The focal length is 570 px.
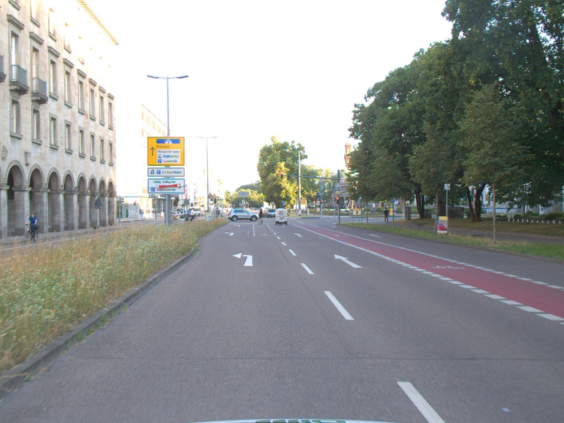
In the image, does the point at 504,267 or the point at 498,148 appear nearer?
the point at 504,267

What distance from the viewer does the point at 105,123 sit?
60.4m

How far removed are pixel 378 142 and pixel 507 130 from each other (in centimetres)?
2312

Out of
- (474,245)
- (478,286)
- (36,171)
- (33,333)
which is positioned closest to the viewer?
(33,333)

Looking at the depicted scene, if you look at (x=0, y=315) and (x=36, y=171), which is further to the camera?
(x=36, y=171)

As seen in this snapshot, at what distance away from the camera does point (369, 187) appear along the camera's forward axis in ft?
180

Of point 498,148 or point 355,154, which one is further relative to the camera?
point 355,154

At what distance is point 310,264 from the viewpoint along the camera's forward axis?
15.9m

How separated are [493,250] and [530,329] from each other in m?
15.6

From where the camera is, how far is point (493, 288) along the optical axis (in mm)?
11411

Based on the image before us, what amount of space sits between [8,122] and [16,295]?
34.1 m

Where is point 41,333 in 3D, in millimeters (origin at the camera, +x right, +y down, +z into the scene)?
(-2350, 1139, 5518)

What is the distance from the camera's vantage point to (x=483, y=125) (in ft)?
83.2

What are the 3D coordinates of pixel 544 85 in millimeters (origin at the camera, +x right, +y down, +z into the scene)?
(12839, -5903, 28092)

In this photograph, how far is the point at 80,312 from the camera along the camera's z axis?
727 centimetres

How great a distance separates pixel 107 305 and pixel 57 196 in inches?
1641

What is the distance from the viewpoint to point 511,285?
12043 mm

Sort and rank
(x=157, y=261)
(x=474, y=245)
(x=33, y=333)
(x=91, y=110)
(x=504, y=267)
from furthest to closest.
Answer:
(x=91, y=110) > (x=474, y=245) > (x=504, y=267) > (x=157, y=261) > (x=33, y=333)

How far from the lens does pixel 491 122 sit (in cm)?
2597

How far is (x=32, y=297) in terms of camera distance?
6436mm

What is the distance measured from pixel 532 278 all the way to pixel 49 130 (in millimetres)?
39372

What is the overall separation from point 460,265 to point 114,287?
11007mm

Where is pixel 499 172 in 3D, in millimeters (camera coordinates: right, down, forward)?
(9628, -1639, 25398)
